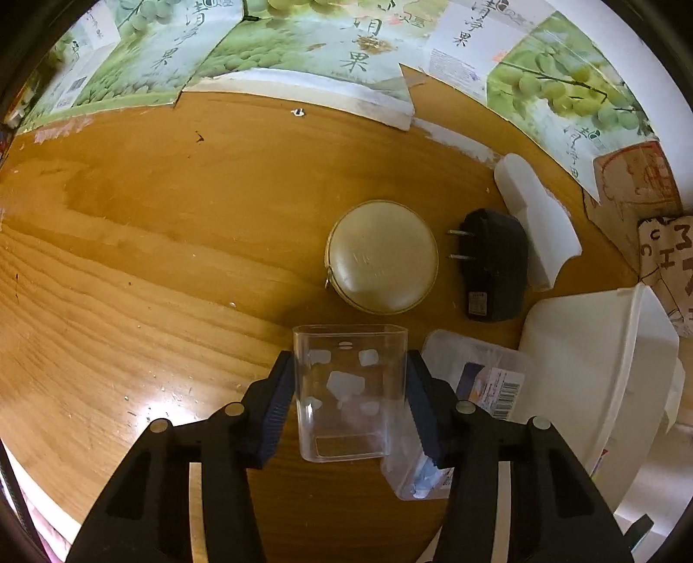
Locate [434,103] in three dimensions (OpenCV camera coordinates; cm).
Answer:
(5.8, -12.4, 14.0)

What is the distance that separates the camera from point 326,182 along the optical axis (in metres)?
0.128

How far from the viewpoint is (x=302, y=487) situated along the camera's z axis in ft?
0.405

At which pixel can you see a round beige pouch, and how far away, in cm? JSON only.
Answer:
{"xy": [382, 256], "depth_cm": 11.6}

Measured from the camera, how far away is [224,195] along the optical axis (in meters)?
0.120

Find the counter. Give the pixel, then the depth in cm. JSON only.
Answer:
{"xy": [174, 225], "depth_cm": 11.5}

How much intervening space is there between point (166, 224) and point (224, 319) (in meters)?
0.061

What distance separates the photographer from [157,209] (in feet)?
0.371

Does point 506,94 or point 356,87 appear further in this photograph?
point 506,94

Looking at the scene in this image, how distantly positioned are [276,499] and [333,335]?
0.384 ft

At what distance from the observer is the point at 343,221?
0.115 m

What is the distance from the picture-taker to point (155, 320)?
0.113m

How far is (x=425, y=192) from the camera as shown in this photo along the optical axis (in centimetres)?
13.7

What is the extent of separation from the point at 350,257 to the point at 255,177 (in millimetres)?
66

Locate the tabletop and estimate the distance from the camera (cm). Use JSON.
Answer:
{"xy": [174, 260], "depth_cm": 11.5}

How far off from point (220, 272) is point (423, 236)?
0.323 ft

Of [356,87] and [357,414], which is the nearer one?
[357,414]

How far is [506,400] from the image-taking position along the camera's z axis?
10.8cm

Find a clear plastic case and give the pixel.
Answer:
(349, 392)

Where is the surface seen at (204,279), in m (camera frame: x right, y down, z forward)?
(-0.070, -0.005, 0.118)

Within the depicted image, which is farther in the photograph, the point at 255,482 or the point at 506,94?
the point at 506,94
